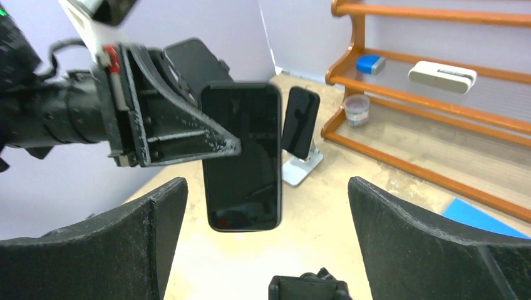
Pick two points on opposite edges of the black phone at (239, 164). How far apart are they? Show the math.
Real size ~ 14.2 cm
Edges: (239, 82), (239, 231)
Apparent size = 231 - 82 = 149 px
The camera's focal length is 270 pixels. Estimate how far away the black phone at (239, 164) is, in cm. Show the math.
Depth = focal length * real size / apparent size = 270 * 14.2 / 149 = 25.7 cm
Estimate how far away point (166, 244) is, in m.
0.120
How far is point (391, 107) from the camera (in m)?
0.701
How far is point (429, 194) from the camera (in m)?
0.526
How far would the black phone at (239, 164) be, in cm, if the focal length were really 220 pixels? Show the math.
Depth = focal length * real size / apparent size = 220 * 14.2 / 149 = 21.0 cm
